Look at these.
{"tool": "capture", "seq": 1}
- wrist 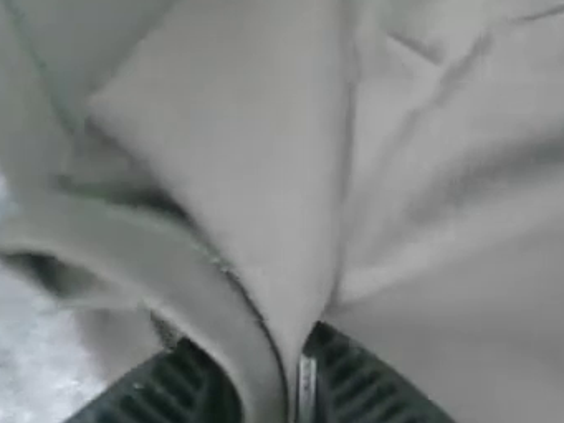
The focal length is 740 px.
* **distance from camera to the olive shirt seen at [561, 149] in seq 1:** 0.164 metres
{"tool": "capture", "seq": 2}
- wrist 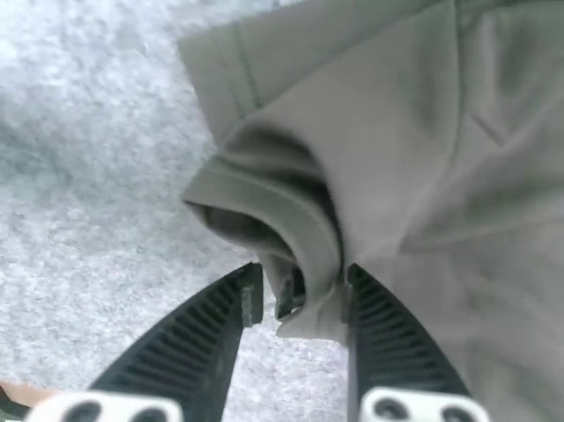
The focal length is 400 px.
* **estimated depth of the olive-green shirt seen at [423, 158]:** 0.134 metres
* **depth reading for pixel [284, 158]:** 0.133 metres
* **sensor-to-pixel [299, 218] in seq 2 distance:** 0.132 metres
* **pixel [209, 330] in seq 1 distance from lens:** 0.122 metres
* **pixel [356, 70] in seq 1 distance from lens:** 0.149 metres
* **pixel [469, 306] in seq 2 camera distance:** 0.164 metres
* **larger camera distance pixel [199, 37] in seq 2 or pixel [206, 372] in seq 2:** Pixel [199, 37] in seq 2
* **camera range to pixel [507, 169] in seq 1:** 0.163 metres
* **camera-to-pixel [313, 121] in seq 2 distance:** 0.127 metres
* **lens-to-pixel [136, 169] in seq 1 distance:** 0.139 metres
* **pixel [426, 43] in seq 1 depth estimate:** 0.152 metres
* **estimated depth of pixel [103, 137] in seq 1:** 0.143 metres
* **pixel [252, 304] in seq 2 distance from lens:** 0.121 metres
